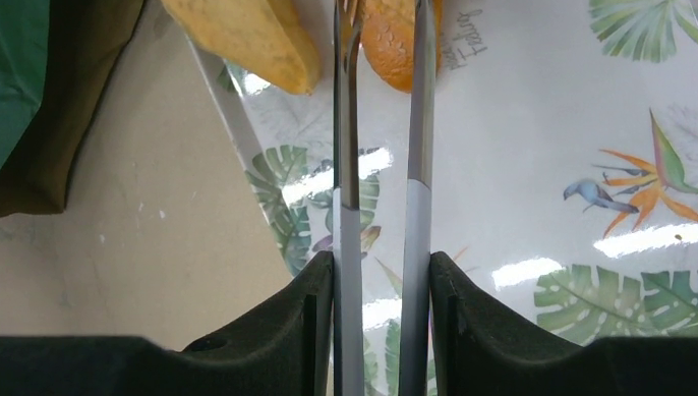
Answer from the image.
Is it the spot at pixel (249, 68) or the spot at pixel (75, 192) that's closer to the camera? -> spot at pixel (249, 68)
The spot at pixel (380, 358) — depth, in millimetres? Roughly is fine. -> 327
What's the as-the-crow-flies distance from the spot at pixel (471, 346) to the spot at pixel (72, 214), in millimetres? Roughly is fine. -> 435
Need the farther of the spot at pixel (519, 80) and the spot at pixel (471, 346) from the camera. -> spot at pixel (519, 80)
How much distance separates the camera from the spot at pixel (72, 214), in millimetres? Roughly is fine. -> 416
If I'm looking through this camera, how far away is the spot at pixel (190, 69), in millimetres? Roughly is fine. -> 353
